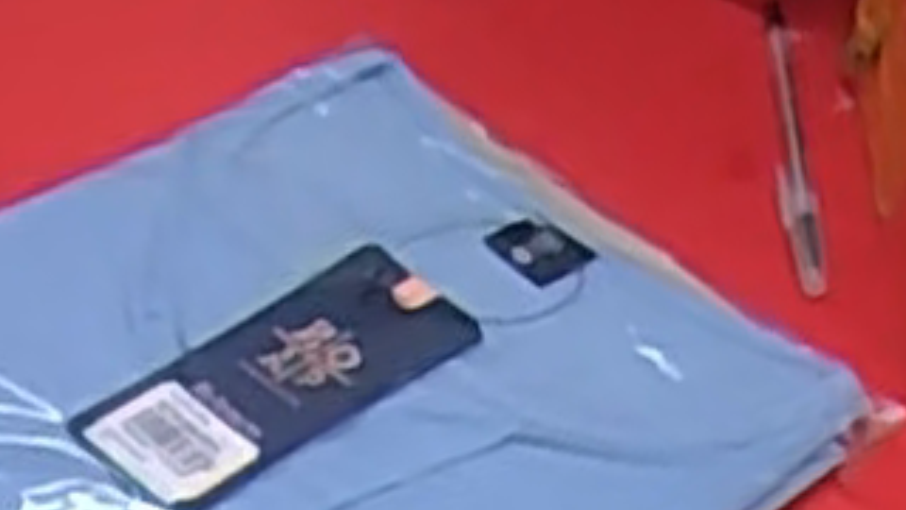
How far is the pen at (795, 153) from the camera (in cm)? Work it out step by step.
Edge pixels: (769, 9), (815, 299)
Physical size across the view ≈ 9.8 cm
Size in pixels = √((815 - 769)² + (299 - 9)²) = 294 px
Focal length ≈ 2020 px
Depth = focal length × physical size / size in pixels = 2020 × 9.8 / 294 = 67.3 cm
